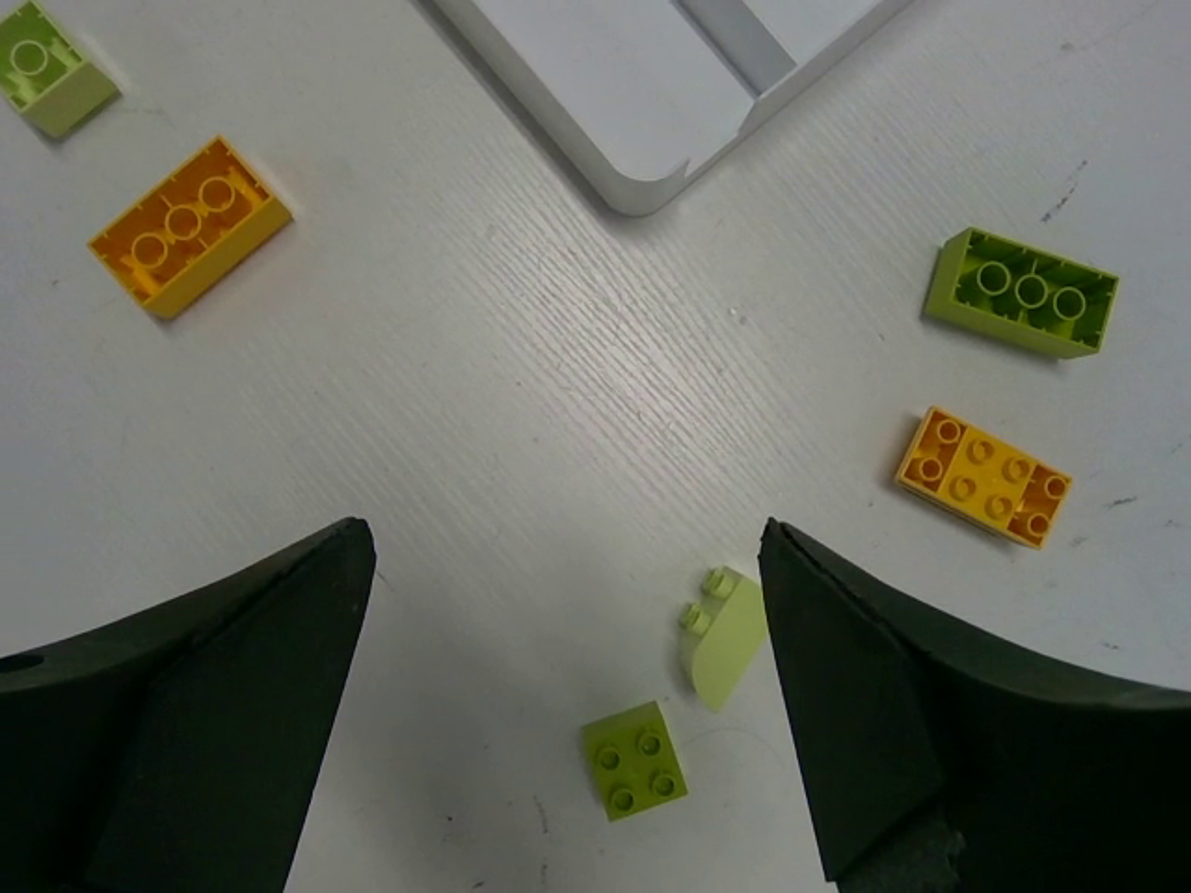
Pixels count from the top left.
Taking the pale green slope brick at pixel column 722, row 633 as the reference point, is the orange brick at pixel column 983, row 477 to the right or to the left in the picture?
Right
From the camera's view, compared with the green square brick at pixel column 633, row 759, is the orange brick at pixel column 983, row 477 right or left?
Right
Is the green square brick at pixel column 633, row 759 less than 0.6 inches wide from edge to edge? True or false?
False
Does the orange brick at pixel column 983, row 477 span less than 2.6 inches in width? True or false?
True
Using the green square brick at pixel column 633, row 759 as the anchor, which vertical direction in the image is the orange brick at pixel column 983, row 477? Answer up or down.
Up
